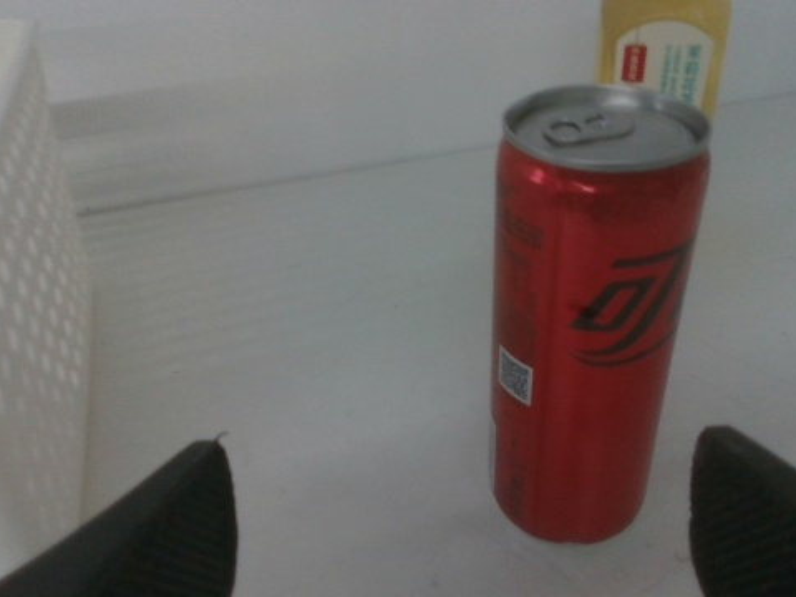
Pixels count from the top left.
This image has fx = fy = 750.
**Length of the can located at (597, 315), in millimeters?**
around 149 mm

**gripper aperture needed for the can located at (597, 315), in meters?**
around 0.052 m

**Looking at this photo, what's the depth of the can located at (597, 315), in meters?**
around 0.197 m

